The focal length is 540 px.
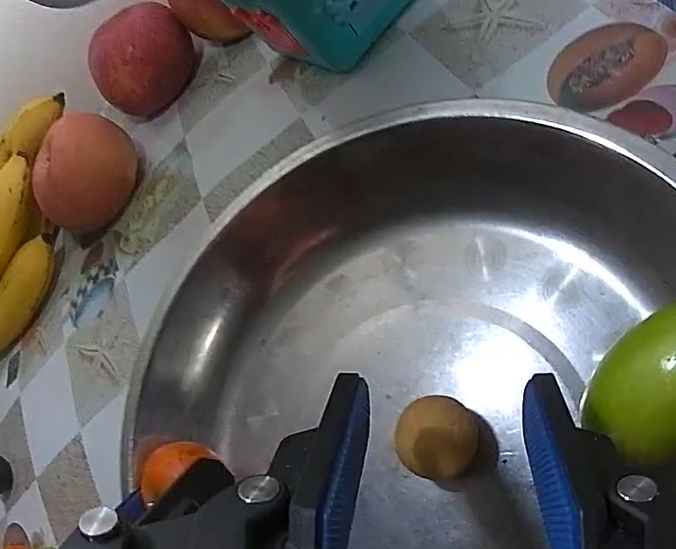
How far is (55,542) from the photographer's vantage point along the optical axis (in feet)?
0.840

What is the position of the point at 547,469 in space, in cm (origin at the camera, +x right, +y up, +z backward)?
(3.7, -3.7, -8.9)

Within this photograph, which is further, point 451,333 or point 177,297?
point 177,297

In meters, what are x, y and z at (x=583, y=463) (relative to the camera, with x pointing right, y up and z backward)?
(0.041, -0.034, -0.082)

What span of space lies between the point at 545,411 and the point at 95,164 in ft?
0.887

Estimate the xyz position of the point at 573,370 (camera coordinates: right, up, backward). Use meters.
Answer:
(0.069, -0.030, -0.147)

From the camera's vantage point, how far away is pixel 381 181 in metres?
0.188

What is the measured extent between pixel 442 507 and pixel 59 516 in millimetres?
232

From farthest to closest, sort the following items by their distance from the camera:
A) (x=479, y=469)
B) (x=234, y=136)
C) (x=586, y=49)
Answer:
1. (x=234, y=136)
2. (x=586, y=49)
3. (x=479, y=469)

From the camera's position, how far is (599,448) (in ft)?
0.281

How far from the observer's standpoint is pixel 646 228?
13.2 centimetres

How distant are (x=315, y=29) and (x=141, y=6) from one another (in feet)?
0.523

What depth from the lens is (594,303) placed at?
0.490 ft

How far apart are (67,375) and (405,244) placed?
22.0 centimetres

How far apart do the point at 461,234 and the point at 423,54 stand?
97 mm

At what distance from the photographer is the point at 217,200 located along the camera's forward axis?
0.855 ft

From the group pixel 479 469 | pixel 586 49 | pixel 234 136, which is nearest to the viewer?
pixel 479 469

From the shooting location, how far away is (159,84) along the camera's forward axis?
12.21 inches

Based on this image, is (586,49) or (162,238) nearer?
(586,49)

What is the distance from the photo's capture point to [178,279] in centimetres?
20.6

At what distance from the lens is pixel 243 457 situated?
0.650ft

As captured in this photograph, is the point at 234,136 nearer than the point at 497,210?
No

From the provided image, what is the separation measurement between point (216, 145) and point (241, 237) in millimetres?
98
